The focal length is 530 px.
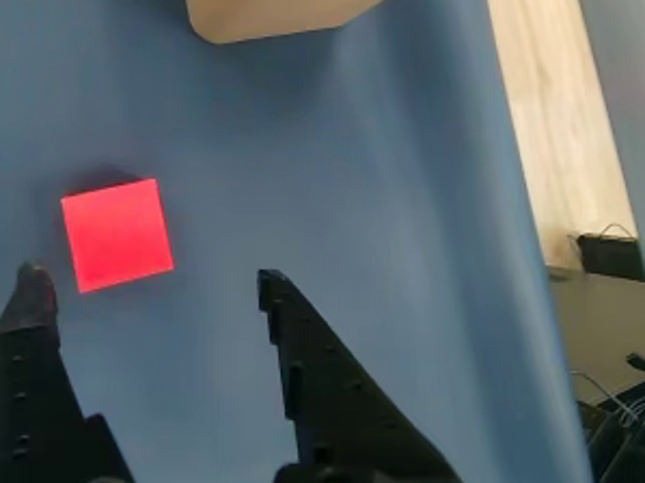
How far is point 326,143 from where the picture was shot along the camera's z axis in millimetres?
229

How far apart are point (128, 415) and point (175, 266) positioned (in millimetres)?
59

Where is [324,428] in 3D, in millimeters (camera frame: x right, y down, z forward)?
(-1, 32, 100)

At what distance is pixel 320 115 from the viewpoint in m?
0.23

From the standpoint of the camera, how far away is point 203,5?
182 millimetres

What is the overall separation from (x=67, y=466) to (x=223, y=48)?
16.5 centimetres

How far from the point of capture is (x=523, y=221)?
271 millimetres

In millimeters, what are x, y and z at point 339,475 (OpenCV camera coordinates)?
(2, 35, 91)

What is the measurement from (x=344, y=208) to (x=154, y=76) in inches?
3.87

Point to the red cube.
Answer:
[119,229]

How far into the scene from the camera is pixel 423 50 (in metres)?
0.24

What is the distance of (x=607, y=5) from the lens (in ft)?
0.58

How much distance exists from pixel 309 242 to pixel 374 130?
0.06 m

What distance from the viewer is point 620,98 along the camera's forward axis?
0.19 meters

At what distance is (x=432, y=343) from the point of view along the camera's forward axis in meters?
0.26
